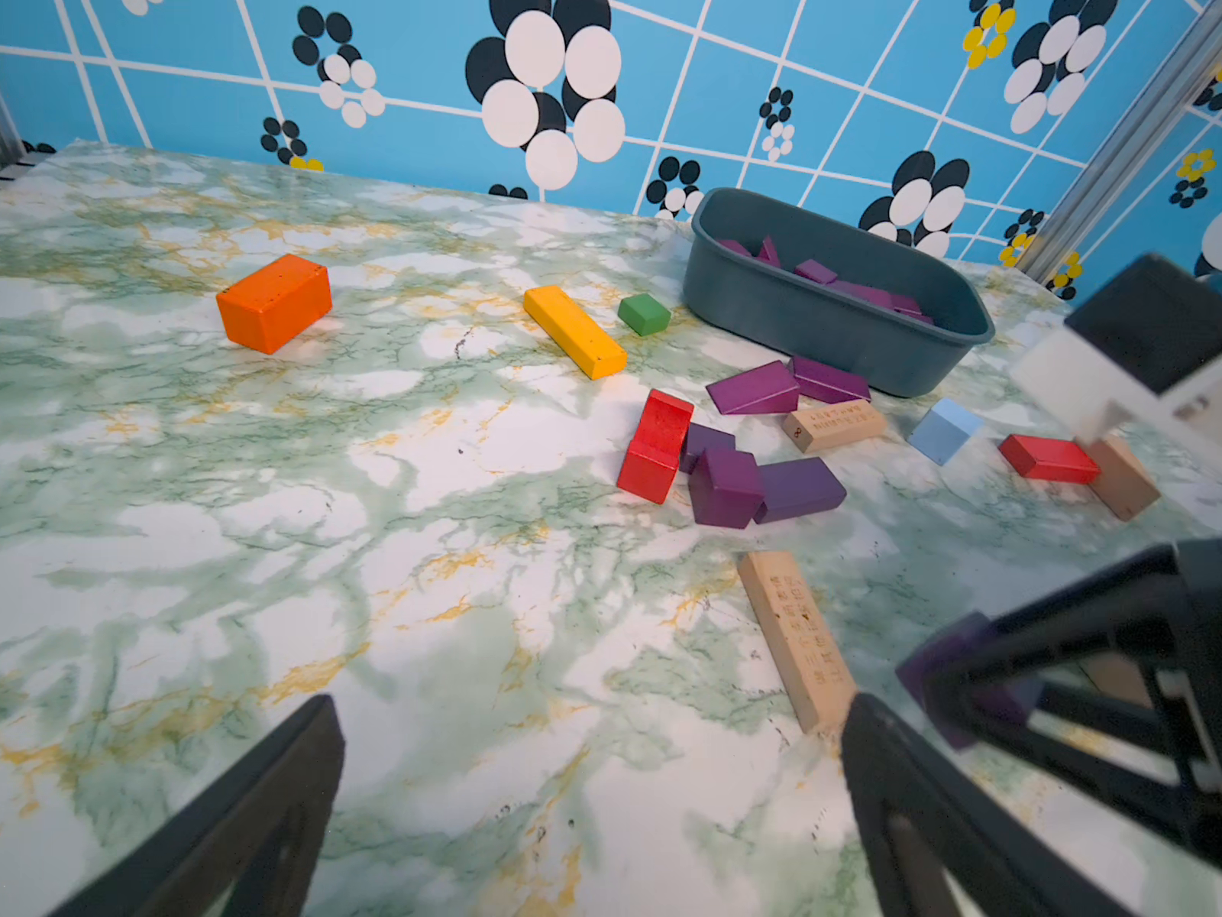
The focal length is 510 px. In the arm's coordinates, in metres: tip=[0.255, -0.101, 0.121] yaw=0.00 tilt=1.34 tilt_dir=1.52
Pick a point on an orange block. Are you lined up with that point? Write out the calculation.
Orange block: pixel (274, 302)
Spot straight below the gripper: (509, 873)
Offset right in the picture ≈ -0.166 m
Offset up in the picture ≈ 0.230 m
Picture right, in the arm's axes = (cos(yaw), sin(yaw)) = (cos(0.00), sin(0.00)) = (1.000, 0.000)
Picture up, in the arm's axes = (-sin(yaw), cos(yaw)) = (0.000, 1.000)
Move = offset right * picture right + offset up * picture up = -0.166 * (1.000, 0.000) + 0.230 * (0.000, 1.000) = (-0.166, 0.230) m
New position = tip + move = (0.255, -0.101) + (-0.166, 0.230) = (0.089, 0.129) m
Distance to move = sqrt((-0.166)^2 + 0.230^2) = 0.284 m
Lined up (within 0.02 m)? 0.284 >= 0.02, so no
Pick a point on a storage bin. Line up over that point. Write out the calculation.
Storage bin: pixel (806, 324)
Spot straight below the gripper: (509, 873)
Offset right in the picture ≈ 0.192 m
Offset up in the picture ≈ 0.316 m
Picture right, in the arm's axes = (cos(yaw), sin(yaw)) = (cos(0.00), sin(0.00)) = (1.000, 0.000)
Picture up, in the arm's axes = (-sin(yaw), cos(yaw)) = (0.000, 1.000)
Move = offset right * picture right + offset up * picture up = 0.192 * (1.000, 0.000) + 0.316 * (0.000, 1.000) = (0.192, 0.316) m
New position = tip + move = (0.255, -0.101) + (0.192, 0.316) = (0.447, 0.215) m
Distance to move = sqrt(0.192^2 + 0.316^2) = 0.370 m
Lined up before the move (within 0.02 m)? 0.370 >= 0.02, so no
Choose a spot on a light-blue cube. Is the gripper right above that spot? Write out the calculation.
Light-blue cube: pixel (943, 429)
Spot straight below the gripper: (509, 873)
Offset right in the picture ≈ 0.275 m
Offset up in the picture ≈ 0.235 m
Picture right, in the arm's axes = (cos(yaw), sin(yaw)) = (cos(0.00), sin(0.00)) = (1.000, 0.000)
Picture up, in the arm's axes = (-sin(yaw), cos(yaw)) = (0.000, 1.000)
Move = offset right * picture right + offset up * picture up = 0.275 * (1.000, 0.000) + 0.235 * (0.000, 1.000) = (0.275, 0.235) m
New position = tip + move = (0.255, -0.101) + (0.275, 0.235) = (0.530, 0.134) m
Distance to move = sqrt(0.275^2 + 0.235^2) = 0.362 m
Lined up (within 0.02 m)? 0.362 >= 0.02, so no
